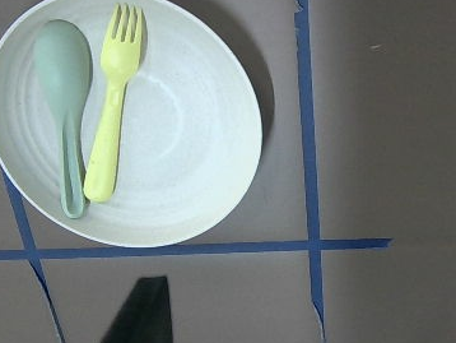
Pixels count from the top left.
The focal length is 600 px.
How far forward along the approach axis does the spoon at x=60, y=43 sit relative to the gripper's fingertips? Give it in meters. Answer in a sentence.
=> Along the gripper's pointing direction, the spoon at x=60, y=43 lies ahead of the fingertips by 0.268 meters.
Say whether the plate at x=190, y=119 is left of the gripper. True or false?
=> true
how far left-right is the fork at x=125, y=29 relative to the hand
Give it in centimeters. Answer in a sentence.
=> The sideways correction needed to align the end effector with the fork at x=125, y=29 is 14.0 centimeters to the left.
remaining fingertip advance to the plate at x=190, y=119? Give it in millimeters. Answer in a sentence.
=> Along where the gripper points, the separation between its tips and the plate at x=190, y=119 is 289 millimeters.
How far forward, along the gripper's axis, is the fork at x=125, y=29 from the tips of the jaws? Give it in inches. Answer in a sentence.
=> The gripper's remaining advance to be level with the fork at x=125, y=29 is 10.4 inches.
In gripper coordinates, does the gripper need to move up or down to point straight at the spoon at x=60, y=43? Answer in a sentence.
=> For pointing at the spoon at x=60, y=43, the required vertical shift in the end effector's frame is up.
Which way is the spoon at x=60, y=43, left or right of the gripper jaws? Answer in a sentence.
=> To line up with the spoon at x=60, y=43, the gripper must shift left.
